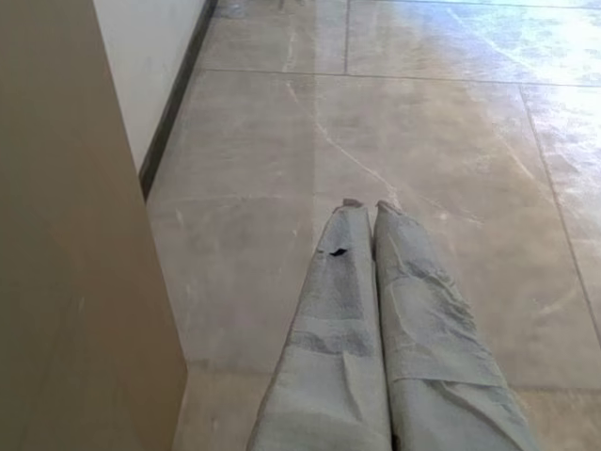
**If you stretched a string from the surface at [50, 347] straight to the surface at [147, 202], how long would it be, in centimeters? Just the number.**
80.2

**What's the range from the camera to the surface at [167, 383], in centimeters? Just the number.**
75.2

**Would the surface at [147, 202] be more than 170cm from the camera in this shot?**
no

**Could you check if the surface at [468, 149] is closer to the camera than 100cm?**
no

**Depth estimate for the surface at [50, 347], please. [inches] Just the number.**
13.9

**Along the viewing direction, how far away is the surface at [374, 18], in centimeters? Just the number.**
166.2

